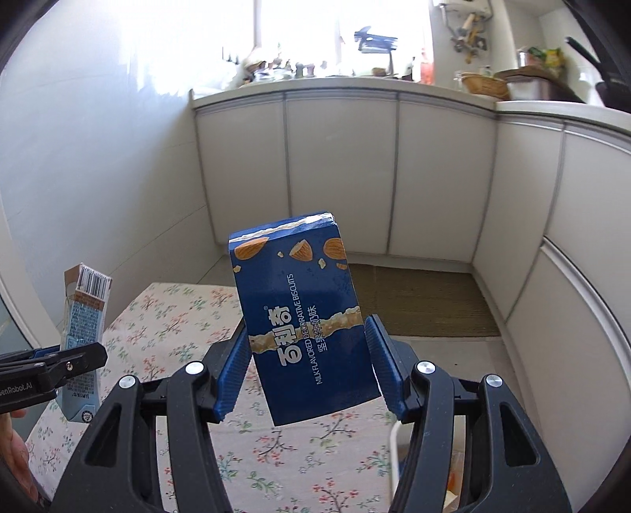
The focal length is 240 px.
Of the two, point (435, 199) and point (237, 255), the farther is point (435, 199).
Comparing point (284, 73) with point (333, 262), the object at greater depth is point (284, 73).
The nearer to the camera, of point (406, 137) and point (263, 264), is point (263, 264).
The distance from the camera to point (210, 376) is 7.6 centimeters.
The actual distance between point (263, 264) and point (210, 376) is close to 5.9 centimeters.
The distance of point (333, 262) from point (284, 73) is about 135.0 centimeters.
